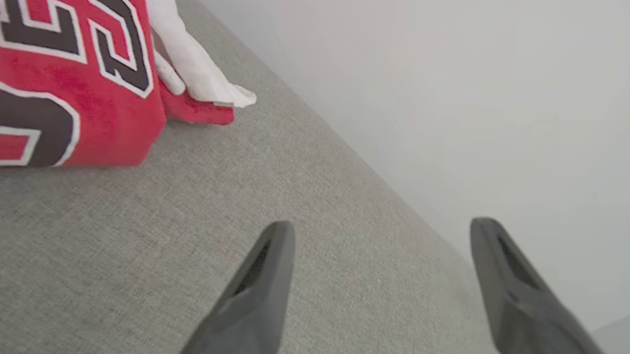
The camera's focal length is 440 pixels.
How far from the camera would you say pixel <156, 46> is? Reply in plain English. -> 24.9 cm or so.
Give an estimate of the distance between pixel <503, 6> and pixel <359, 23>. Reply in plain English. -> Roughly 17.2 cm in a straight line.
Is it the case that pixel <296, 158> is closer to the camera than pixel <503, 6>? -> Yes.
